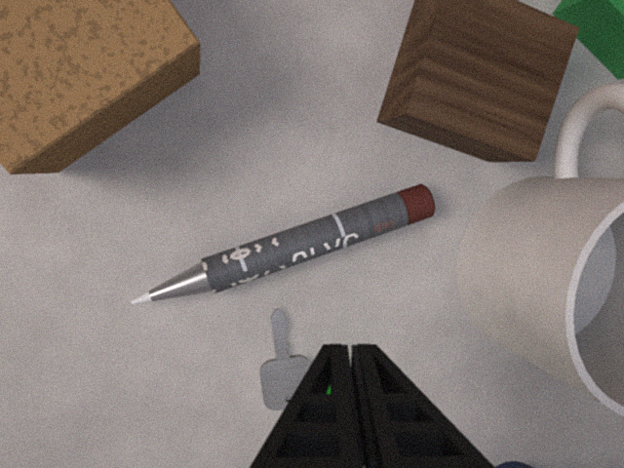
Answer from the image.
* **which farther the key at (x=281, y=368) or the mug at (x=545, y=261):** The key.
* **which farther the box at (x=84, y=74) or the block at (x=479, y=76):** The block.
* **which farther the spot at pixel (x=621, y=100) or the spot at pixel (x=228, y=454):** The spot at pixel (x=228, y=454).
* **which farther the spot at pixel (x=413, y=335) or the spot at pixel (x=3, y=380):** The spot at pixel (x=413, y=335).
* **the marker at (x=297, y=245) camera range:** 22.7 centimetres.
